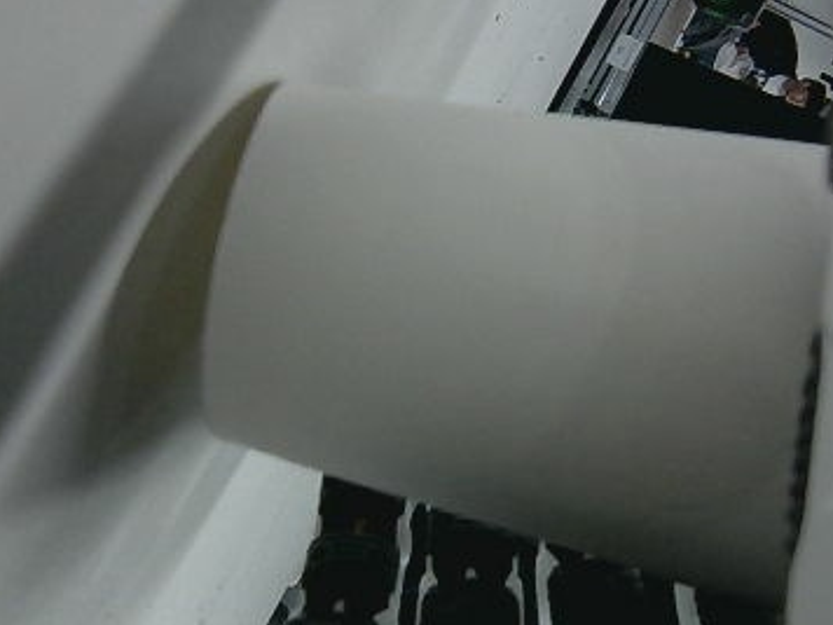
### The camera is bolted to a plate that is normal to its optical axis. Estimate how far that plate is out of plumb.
8 deg

